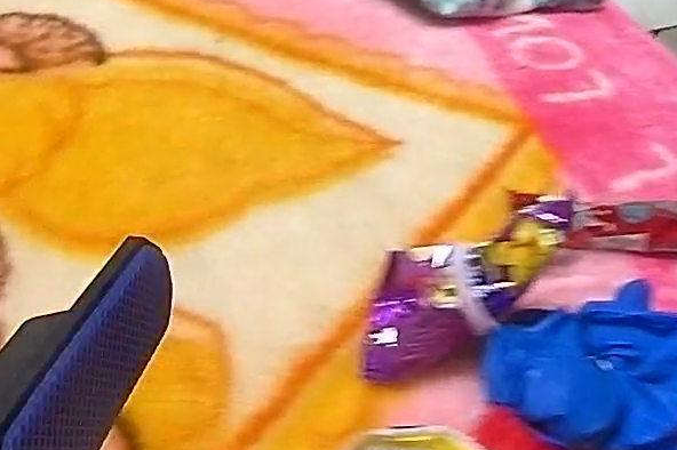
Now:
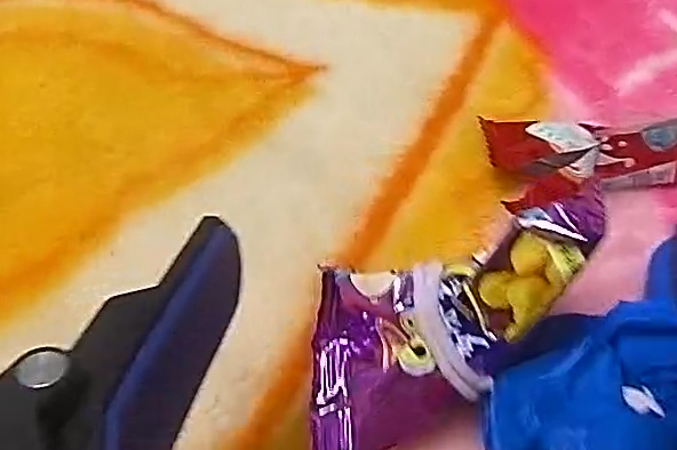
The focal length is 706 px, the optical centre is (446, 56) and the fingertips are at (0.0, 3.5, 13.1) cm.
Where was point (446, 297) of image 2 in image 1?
[471, 259]
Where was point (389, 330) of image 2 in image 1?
[430, 284]
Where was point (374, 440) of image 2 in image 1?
[408, 356]
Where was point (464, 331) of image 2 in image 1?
[481, 282]
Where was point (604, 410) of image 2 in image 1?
[567, 355]
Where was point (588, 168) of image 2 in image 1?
[578, 225]
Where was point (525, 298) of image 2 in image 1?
[522, 260]
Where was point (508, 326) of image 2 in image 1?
[509, 278]
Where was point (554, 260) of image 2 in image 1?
[542, 238]
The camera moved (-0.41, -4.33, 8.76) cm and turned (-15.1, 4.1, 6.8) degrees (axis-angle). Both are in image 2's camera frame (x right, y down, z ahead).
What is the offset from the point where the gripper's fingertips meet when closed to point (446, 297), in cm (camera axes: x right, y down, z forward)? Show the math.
Same point in image 1: (471, 259)
Lens distortion: small
With the camera's turn undone = (471, 259) rotated by (15.1, -4.1, -6.8) degrees = (432, 67)
Parallax in y = 67 - 297 = -230 px
Pixels from centre = 67 - 56 = 11 px
Depth = (focal length * move down - pixels from centre * move ahead) / parallax = (706 * (-4.33) - 11 * 8.76) / (-230) = (-3056.98 - 96.36) / (-230) = -3153.34 / (-230) = 13.7 cm
Right of the camera ≈ 0.0 cm
Down from the camera ≈ 4.9 cm
Offset = (right, down, depth) - fingertips = (0.0, 4.9, 13.7) - (0.0, 3.5, 13.1) = (0.0, 1.4, 0.6) cm
Would closing now pinch that exact spot? maybe
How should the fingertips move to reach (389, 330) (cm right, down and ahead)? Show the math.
Same point in image 1: (430, 284)
Lens distortion: significant, but it mostly cancels in the depth
With the camera's turn undone = (430, 284) rotated by (15.1, -4.1, -6.8) degrees = (396, 94)
Parallax in y = 94 - 330 = -236 px
Pixels from centre = 94 - 56 = 38 px
Depth = (focal length * move down - pixels from centre * move ahead) / parallax = (706 * (-4.33) - 38 * 8.76) / (-236) = (-3056.98 - 332.88) / (-236) = -3389.86 / (-236) = 14.4 cm
Right of the camera ≈ -1.2 cm
Down from the camera ≈ 5.9 cm
Offset = (right, down, depth) - fingertips = (-1.2, 5.9, 14.4) - (0.0, 3.5, 13.1) = (-1.2, 2.4, 1.3) cm
Would closing now pinch that exact spot? no
